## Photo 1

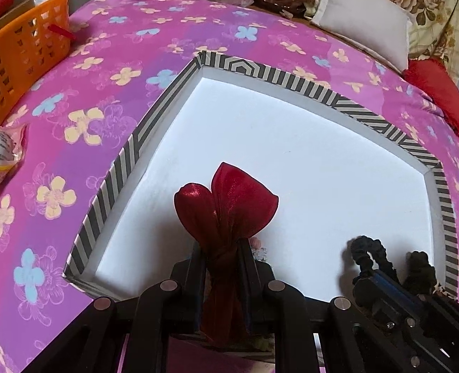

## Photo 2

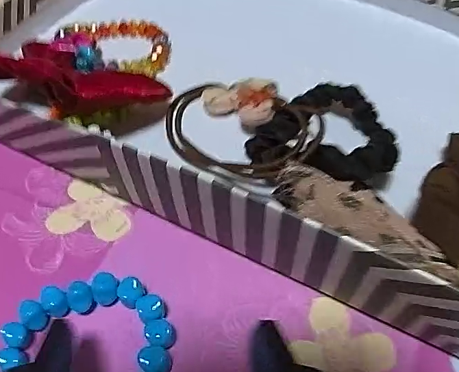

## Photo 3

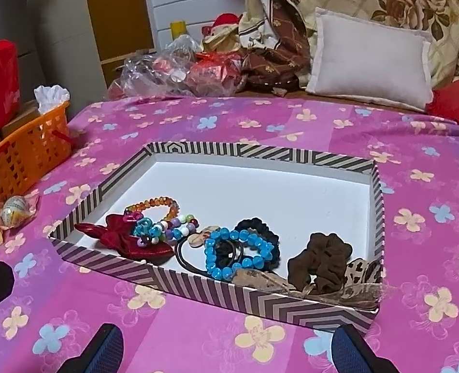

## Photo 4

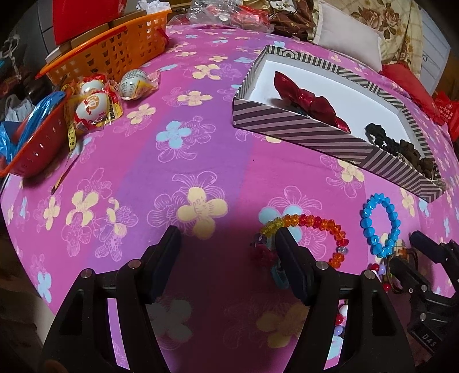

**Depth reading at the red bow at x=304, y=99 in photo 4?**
15.3 centimetres or so.

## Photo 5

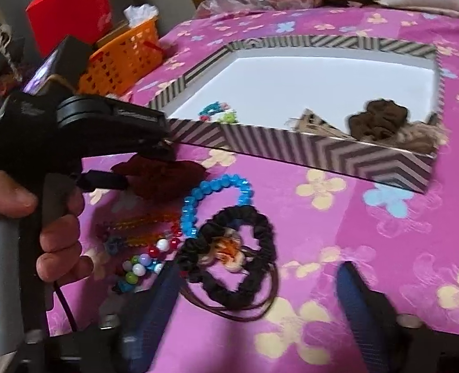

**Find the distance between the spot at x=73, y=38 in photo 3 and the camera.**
The spot at x=73, y=38 in photo 3 sits about 130.8 centimetres away.

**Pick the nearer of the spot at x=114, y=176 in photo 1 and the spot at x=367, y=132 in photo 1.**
It looks like the spot at x=114, y=176 in photo 1 is nearer.

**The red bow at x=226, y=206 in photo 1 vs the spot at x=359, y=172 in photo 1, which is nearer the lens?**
The red bow at x=226, y=206 in photo 1 is closer.

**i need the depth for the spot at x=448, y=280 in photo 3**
Maybe 22.1 centimetres.

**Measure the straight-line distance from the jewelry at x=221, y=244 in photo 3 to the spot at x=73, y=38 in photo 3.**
approx 158.3 centimetres

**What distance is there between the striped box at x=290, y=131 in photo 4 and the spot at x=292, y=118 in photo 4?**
About 1.6 centimetres apart.

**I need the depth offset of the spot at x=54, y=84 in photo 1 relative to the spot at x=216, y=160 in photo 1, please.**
Around 3.0 centimetres deeper.

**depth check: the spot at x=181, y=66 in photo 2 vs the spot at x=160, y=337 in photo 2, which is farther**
The spot at x=181, y=66 in photo 2 is further away.

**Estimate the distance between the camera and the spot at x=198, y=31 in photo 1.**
It's about 29.5 centimetres away.

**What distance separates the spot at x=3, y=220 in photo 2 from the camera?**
Depth: 15.8 centimetres.

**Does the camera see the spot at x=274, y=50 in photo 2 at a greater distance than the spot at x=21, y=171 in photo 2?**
Yes.

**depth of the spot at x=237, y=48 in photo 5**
The depth is 43.5 centimetres.

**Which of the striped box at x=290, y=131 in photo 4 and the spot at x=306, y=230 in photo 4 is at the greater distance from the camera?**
The striped box at x=290, y=131 in photo 4 is deeper.

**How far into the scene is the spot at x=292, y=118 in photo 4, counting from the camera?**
Looks like 14.1 centimetres.

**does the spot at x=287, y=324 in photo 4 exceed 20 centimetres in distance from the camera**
No.

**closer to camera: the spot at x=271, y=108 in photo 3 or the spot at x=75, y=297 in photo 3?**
The spot at x=75, y=297 in photo 3 is nearer the lens.

